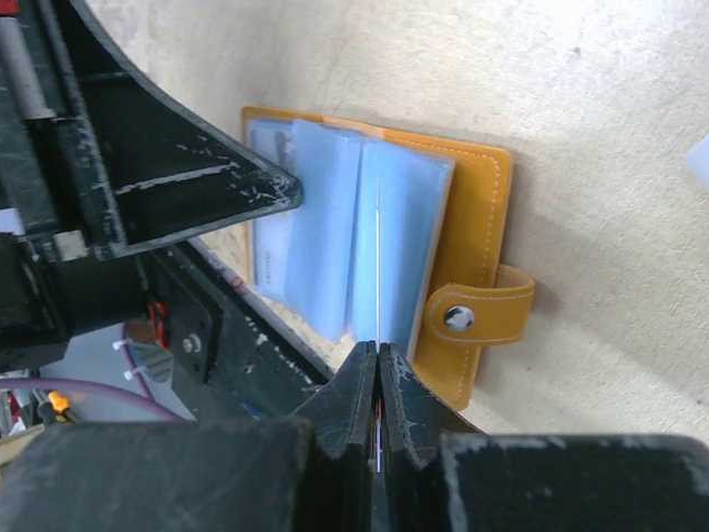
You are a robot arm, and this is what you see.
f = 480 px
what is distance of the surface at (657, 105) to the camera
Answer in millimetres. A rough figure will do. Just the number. 133
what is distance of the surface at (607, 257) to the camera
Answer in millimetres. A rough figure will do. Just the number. 152
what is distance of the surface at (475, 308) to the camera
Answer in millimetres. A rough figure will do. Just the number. 153
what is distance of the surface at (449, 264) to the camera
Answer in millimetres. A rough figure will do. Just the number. 178
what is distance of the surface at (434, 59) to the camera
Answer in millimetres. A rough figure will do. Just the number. 179
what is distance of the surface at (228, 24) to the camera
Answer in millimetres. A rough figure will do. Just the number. 257
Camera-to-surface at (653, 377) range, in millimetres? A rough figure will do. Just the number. 150
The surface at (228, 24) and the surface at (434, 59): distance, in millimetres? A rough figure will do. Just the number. 133
